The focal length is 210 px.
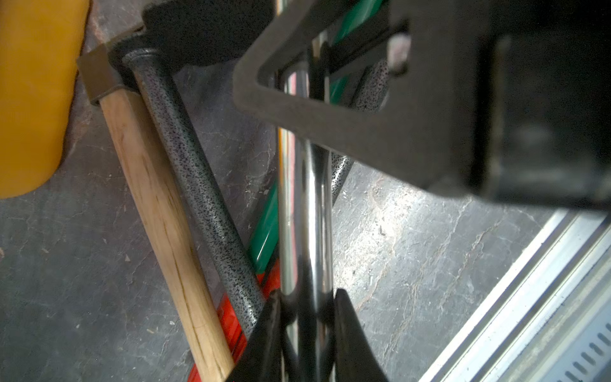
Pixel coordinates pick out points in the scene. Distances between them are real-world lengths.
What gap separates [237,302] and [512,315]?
0.25 m

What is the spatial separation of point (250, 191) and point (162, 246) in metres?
0.07

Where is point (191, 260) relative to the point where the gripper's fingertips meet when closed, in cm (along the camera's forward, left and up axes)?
(5.9, 8.4, 0.0)

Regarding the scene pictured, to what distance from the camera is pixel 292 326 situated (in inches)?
3.12

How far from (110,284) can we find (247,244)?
0.425ft

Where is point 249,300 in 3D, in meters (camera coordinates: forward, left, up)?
(0.145, 0.039, -0.072)

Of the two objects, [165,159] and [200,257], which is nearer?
[165,159]

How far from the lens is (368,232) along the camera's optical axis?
0.625ft

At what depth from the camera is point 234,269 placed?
0.14 metres

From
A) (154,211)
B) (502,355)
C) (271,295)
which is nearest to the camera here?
(271,295)

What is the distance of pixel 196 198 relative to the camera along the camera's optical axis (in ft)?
0.48

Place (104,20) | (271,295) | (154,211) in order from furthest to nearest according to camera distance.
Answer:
(104,20)
(154,211)
(271,295)

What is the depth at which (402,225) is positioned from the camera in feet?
0.62

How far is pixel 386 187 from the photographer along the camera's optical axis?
18.8 centimetres

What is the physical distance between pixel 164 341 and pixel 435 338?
0.25 metres

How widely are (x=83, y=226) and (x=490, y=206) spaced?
0.36 metres

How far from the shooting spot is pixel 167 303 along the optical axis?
194 millimetres

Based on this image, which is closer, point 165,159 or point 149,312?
point 165,159

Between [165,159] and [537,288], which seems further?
[537,288]

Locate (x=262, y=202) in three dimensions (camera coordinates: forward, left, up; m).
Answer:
(0.188, 0.039, -0.013)

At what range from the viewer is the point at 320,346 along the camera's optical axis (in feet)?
0.23

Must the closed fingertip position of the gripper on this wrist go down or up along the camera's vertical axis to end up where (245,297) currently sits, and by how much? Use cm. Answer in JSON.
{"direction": "down", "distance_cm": 2.0}

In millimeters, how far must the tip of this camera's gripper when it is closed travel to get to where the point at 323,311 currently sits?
16

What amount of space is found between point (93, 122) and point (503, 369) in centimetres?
42.6

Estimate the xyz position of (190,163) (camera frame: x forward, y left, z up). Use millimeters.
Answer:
(147, 80, 15)

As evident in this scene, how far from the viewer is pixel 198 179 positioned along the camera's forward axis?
147 mm

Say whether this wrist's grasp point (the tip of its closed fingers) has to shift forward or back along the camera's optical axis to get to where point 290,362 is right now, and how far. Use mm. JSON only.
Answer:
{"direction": "back", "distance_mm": 26}
